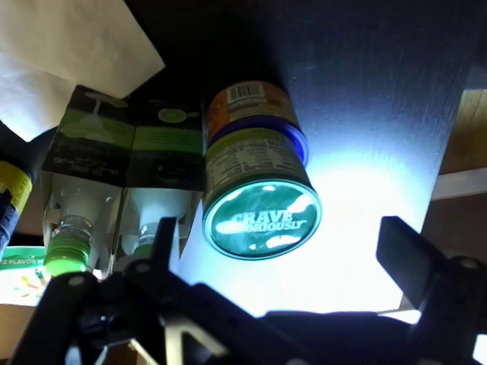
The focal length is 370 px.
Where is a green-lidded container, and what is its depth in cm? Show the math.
Location: (262, 212)
Edge pixels: (262, 128), (262, 259)
Span in the image = 259 - 128 = 131 px
True span ≈ 9.6 cm
Depth = focal length * true span / span in the image = 370 * 9.6 / 131 = 27.1 cm
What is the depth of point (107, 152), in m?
0.282
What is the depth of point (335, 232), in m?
0.471
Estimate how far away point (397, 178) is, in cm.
40.6
